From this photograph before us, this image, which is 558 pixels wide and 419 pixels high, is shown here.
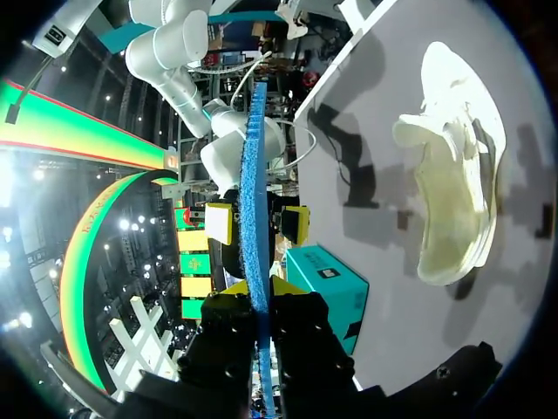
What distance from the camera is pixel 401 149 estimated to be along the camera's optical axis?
0.879 ft

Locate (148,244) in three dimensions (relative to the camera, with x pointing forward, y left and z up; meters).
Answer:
(5.180, 4.177, -1.258)

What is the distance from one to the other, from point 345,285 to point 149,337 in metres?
6.451

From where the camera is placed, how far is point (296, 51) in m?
2.447

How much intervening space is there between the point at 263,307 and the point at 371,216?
1.288ft

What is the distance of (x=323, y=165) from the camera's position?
0.636 metres

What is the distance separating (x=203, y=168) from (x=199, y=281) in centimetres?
607.8

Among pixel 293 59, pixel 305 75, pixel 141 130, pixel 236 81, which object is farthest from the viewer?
pixel 141 130

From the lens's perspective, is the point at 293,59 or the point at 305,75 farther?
the point at 293,59

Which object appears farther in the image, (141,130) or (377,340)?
(141,130)

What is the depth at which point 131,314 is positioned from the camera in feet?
12.005

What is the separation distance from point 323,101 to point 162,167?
6.549m

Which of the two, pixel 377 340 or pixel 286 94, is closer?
pixel 377 340

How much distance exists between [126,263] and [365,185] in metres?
6.063

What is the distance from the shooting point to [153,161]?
16.646 feet

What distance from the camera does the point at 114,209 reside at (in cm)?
370.1

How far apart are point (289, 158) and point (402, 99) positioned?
2.245 metres

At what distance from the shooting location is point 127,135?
3.746 metres

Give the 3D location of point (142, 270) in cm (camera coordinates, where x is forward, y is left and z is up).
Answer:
(471.0, 422.4, -204.1)

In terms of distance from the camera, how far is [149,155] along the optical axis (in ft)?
15.885

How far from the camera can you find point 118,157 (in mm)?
3561

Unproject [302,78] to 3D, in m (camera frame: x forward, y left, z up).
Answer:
(2.073, -0.433, 1.794)

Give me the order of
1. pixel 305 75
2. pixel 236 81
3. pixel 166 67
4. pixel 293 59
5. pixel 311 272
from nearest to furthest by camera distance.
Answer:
1. pixel 166 67
2. pixel 311 272
3. pixel 305 75
4. pixel 236 81
5. pixel 293 59
